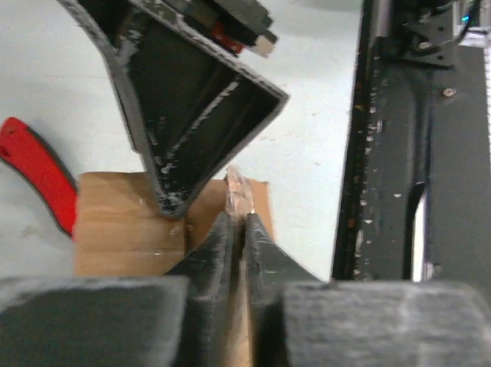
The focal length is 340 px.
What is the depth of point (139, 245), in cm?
15.5
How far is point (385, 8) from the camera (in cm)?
39.2
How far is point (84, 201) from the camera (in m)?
0.15
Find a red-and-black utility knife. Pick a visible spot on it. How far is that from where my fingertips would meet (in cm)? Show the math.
Where the fingertips would meet: at (239, 218), depth ~ 14.9 cm
Red-and-black utility knife: at (24, 151), depth ~ 30.6 cm
Forward = object depth - fingertip depth = 30.6 - 14.9 = 15.7 cm
Right of the fingertips ~ -19.7 cm
Down from the fingertips ~ -4.2 cm
Straight-line distance = sqrt(forward**2 + right**2 + down**2) = sqrt(15.7**2 + (-19.7)**2 + (-4.2)**2) = 25.5 cm
